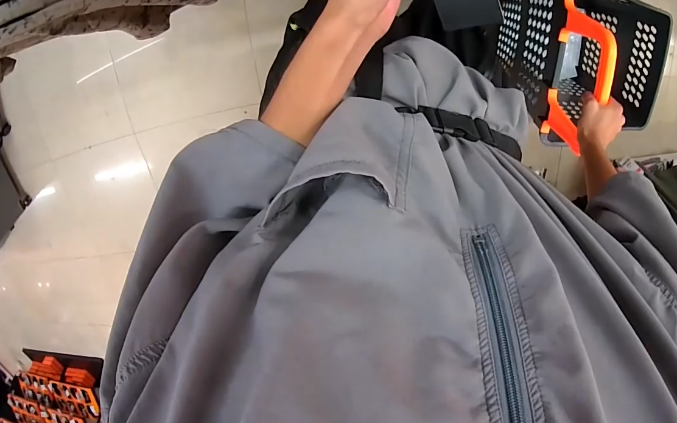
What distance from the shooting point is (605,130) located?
1.510 ft

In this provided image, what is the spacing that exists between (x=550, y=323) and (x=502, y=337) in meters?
0.03

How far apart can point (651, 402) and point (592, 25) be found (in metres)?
0.59

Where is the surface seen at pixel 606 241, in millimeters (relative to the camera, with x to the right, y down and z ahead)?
(215, 26, 248)

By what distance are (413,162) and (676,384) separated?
24.1 centimetres

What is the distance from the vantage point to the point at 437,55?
1.037ft

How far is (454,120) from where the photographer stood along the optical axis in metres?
0.32

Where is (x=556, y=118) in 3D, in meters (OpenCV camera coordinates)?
(0.443, -0.195, 0.663)

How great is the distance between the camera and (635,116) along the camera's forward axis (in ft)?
2.82

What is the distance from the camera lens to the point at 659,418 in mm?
129

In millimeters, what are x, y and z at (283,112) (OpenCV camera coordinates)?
(-44, -75, 278)

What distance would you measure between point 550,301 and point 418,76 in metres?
0.22

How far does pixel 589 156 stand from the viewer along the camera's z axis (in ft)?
1.41

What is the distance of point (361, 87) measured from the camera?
31.3cm

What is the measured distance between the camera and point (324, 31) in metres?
0.24

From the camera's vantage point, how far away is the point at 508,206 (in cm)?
23.0
